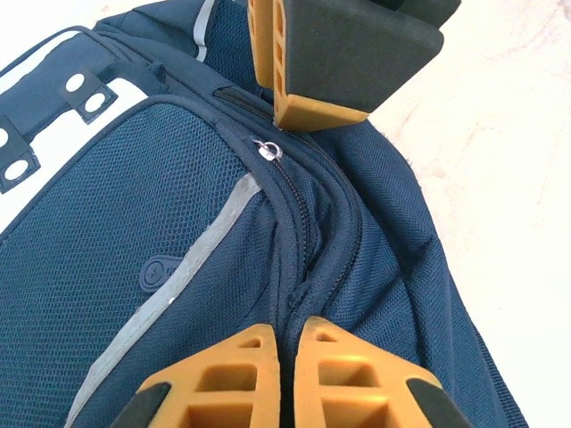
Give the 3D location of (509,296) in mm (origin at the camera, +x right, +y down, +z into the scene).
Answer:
(123, 46, 186)

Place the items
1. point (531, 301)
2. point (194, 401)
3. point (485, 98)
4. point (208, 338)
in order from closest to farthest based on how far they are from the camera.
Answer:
point (194, 401), point (208, 338), point (531, 301), point (485, 98)

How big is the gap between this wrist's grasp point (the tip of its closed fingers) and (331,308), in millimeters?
15

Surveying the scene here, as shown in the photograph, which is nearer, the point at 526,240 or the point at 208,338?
the point at 208,338

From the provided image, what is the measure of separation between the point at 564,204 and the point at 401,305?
0.529ft

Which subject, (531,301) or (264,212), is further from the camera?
(531,301)

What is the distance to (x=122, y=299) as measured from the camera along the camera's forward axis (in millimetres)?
117

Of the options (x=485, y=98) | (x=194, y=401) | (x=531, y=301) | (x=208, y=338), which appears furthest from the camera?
(x=485, y=98)

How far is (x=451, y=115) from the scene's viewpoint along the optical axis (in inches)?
9.62

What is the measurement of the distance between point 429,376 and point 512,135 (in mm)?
220

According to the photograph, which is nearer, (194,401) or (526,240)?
(194,401)

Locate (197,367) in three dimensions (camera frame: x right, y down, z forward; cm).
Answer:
(-1.7, 3.1, 6.8)

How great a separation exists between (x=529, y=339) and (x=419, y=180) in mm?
107

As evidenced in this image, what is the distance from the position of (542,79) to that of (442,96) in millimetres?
64

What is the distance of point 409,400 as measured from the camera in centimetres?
5.7

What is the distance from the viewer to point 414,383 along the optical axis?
6.1 centimetres

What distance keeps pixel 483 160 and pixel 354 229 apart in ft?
0.530

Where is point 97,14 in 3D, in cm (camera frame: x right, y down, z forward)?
(-24.3, -26.0, 45.3)

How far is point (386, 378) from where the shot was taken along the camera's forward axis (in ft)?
0.207

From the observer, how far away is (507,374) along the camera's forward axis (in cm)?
17.1

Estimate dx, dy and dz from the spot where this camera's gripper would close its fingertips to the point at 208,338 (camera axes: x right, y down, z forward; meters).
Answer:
(-0.024, 0.005, 0.015)

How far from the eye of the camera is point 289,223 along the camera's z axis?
0.339 feet

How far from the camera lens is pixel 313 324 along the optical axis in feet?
0.283

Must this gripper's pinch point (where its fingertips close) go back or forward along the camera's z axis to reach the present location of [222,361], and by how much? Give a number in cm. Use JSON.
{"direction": "back", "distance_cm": 2.2}

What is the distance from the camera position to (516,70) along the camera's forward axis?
24.6 cm

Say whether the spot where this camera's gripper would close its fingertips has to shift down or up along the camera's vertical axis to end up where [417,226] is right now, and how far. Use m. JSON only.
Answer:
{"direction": "up", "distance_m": 0.029}

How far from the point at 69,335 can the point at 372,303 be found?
102 mm
